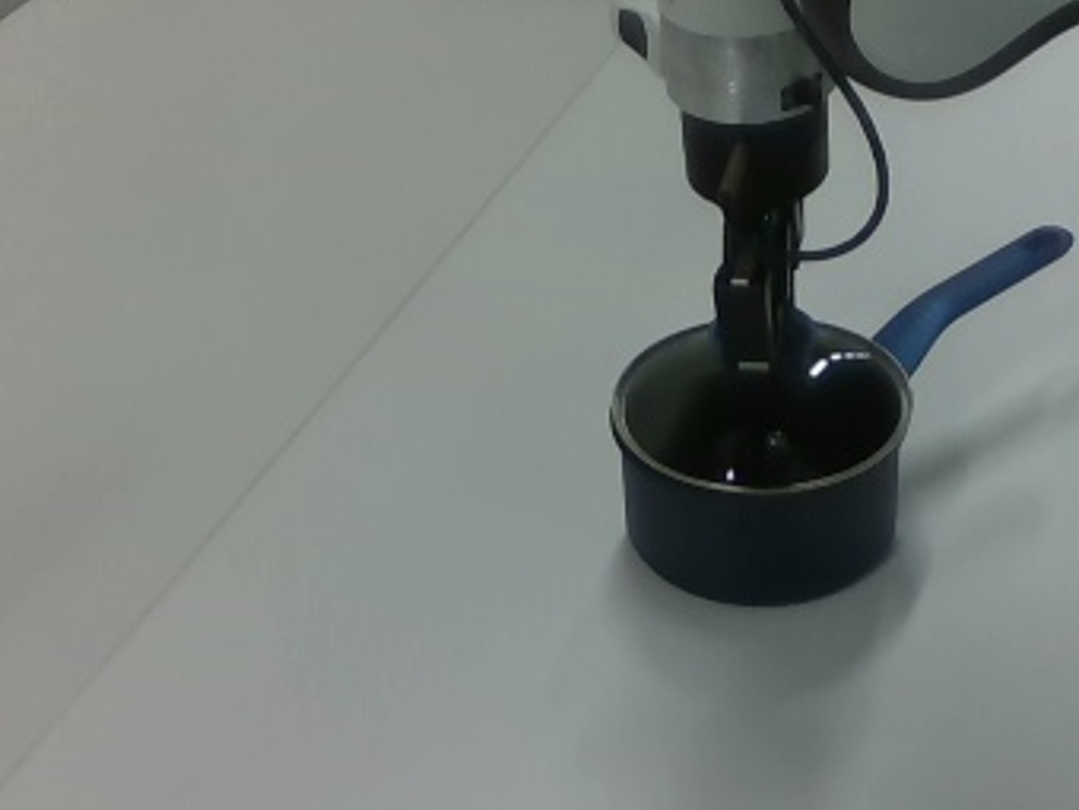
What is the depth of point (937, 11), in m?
0.780
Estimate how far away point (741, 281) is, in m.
0.965
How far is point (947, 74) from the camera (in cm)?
80.4
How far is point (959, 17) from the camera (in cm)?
78.2
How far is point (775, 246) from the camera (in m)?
0.998
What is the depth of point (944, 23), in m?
0.784
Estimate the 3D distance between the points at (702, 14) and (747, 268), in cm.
13.5
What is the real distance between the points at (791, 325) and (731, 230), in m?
0.127
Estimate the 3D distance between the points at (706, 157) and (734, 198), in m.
0.025
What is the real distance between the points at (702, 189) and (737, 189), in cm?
2.1
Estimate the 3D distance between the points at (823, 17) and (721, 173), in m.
0.159
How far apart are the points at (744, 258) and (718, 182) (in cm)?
4.1
